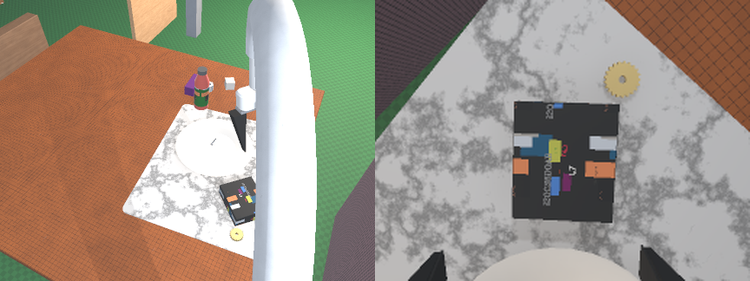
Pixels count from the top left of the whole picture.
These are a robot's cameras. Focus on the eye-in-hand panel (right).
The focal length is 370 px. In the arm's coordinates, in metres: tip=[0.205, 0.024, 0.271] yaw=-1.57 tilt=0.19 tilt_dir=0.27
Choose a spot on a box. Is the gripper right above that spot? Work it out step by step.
Box: pixel (563, 161)
Spot straight below the gripper: (550, 166)
Error right in the picture ~ 0.012 m
Error up in the picture ~ 0.004 m
Picture right, in the arm's axes = (cos(yaw), sin(yaw)) = (cos(-1.57), sin(-1.57)) = (0.001, -1.000)
Picture up, in the arm's axes = (-sin(yaw), cos(yaw)) = (1.000, 0.001)
Move = error right * picture right + error up * picture up = 0.012 * (0.001, -1.000) + 0.004 * (1.000, 0.001) = (0.004, -0.012) m
Goal = tip + move = (0.205, 0.024) + (0.004, -0.012) = (0.209, 0.012) m
Distance to move = sqrt(0.004**2 + (-0.012)**2) = 0.013 m
Lined up (within 0.02 m)? 0.013 < 0.02, so yes
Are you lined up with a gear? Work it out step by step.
Gear: pixel (624, 73)
Spot straight below the gripper: (550, 166)
Error right in the picture ~ 0.068 m
Error up in the picture ~ 0.079 m
Picture right, in the arm's axes = (cos(yaw), sin(yaw)) = (cos(-1.57), sin(-1.57)) = (0.001, -1.000)
Picture up, in the arm's axes = (-sin(yaw), cos(yaw)) = (1.000, 0.001)
Move = error right * picture right + error up * picture up = 0.068 * (0.001, -1.000) + 0.079 * (1.000, 0.001) = (0.079, -0.068) m
Goal = tip + move = (0.205, 0.024) + (0.079, -0.068) = (0.284, -0.044) m
Distance to move = sqrt(0.079**2 + (-0.068)**2) = 0.104 m
Lined up (within 0.02 m)? 0.104 >= 0.02, so no
